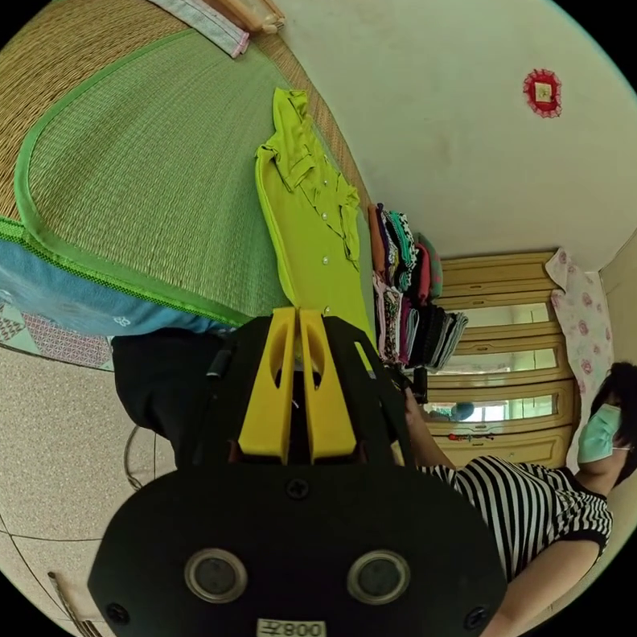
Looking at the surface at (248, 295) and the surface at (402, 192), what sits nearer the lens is the surface at (248, 295).
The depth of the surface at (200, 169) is 44.5 cm.
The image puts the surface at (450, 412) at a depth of 285.2 cm.
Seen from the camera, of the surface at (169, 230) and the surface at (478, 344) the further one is the surface at (478, 344).
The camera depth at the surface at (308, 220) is 96.9 cm.
